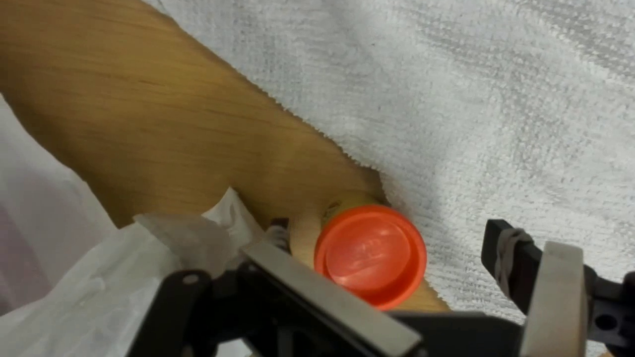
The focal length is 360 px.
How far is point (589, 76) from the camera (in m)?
0.191
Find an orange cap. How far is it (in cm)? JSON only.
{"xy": [371, 257], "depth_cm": 17.5}
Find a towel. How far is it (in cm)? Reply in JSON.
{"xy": [468, 93], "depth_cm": 19.4}
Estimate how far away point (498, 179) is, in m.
0.203
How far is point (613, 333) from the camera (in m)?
0.113
